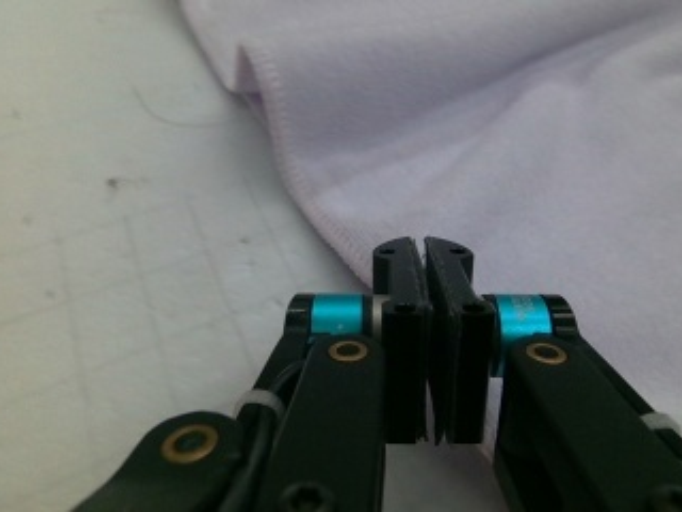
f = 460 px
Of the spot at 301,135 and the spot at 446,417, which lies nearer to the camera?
The spot at 446,417

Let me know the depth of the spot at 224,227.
6in

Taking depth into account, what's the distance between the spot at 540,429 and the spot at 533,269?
3in

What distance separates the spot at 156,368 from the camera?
5in

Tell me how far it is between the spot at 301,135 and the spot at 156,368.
3in

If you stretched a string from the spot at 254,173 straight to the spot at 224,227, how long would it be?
1in

